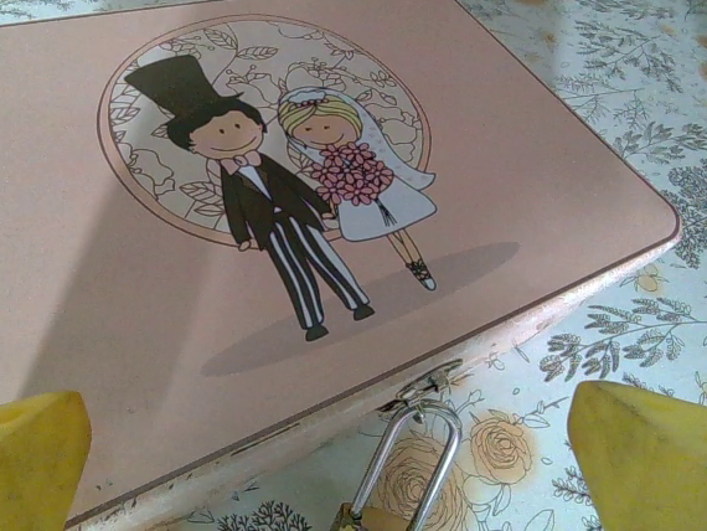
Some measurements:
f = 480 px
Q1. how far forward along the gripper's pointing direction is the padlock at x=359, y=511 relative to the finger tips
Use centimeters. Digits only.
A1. 3.3

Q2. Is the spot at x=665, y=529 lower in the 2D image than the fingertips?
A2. yes

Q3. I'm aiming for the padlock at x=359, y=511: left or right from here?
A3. right

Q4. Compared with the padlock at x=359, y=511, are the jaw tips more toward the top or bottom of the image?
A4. top

